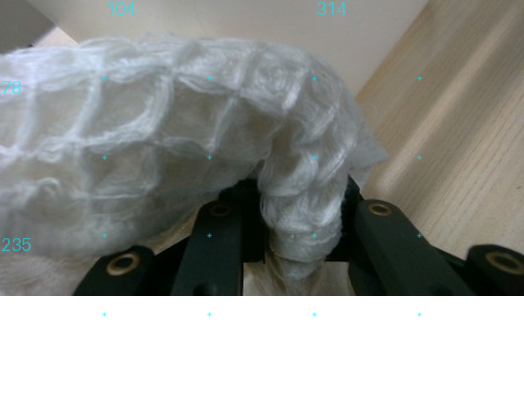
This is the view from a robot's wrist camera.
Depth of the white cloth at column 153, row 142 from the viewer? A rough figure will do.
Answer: 54 mm
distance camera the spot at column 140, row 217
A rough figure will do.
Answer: 61 mm
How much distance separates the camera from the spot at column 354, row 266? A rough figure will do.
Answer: 74 mm
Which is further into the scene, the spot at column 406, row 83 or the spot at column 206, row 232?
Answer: The spot at column 406, row 83
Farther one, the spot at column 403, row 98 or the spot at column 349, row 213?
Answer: The spot at column 403, row 98
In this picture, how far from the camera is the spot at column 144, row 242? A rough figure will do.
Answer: 66 mm
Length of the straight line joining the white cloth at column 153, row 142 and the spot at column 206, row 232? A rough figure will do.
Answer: 25 mm
